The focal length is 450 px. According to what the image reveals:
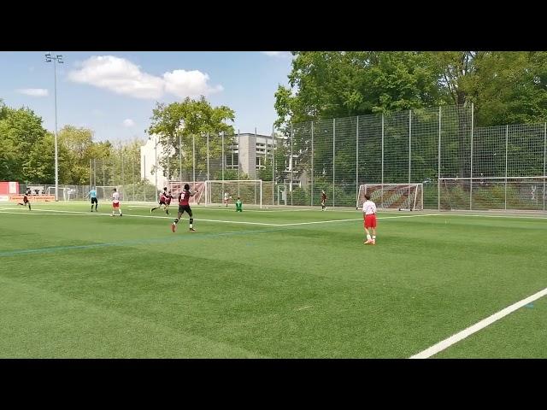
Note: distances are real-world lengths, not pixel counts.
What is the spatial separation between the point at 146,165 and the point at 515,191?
48.0m

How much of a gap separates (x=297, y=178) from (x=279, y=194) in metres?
2.36

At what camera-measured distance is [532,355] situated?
4.36m

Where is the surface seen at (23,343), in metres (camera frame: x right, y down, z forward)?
(-2.64, 1.46, 4.73)

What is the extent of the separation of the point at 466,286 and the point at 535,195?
86.3 ft

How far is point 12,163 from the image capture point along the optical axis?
237 feet

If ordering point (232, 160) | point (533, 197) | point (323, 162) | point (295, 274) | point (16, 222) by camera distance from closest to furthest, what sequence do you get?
point (295, 274)
point (16, 222)
point (533, 197)
point (323, 162)
point (232, 160)

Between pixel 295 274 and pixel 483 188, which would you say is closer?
pixel 295 274

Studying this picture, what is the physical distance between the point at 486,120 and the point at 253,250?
38.6 metres

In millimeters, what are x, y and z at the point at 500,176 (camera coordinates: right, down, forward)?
(15673, -1978, 30953)

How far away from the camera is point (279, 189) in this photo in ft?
143

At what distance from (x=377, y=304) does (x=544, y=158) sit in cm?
2879

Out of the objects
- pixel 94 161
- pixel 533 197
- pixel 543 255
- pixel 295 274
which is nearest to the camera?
pixel 295 274

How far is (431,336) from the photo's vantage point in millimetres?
5047

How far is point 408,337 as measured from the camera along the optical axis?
4961 millimetres

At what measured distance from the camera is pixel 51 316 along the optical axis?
19.2 ft

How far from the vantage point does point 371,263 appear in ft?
33.2

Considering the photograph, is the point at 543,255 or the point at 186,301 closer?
the point at 186,301

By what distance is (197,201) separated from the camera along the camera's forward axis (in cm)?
4931

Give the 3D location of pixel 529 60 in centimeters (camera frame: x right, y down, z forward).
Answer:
(2413, -1366, 4225)

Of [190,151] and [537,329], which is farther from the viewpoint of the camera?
[190,151]

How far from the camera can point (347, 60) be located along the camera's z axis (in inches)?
1848

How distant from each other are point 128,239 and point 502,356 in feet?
41.0
